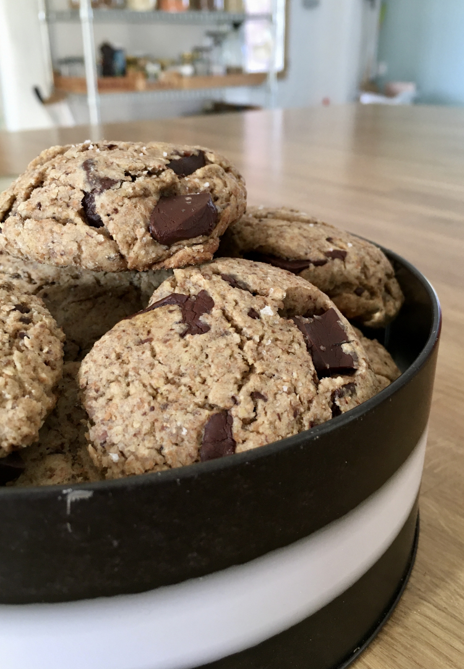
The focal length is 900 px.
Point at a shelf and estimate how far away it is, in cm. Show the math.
Position in the image: (155, 17)
Edge pixels: (47, 17), (270, 17)
Apparent size = 270 - 47 = 223 px
Real size: about 88.5 cm
Depth = focal length * real size / apparent size = 900 * 88.5 / 223 = 357.2 cm
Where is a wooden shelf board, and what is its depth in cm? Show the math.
Position in the image: (154, 86)
Edge pixels: (56, 86), (265, 78)
Apparent size = sqrt((265 - 56)^2 + (86 - 78)^2) = 209 px
Real size: about 83.0 cm
Depth = focal length * real size / apparent size = 900 * 83.0 / 209 = 357.4 cm
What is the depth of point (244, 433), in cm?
148.7
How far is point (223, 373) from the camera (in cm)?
150.0
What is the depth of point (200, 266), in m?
1.544
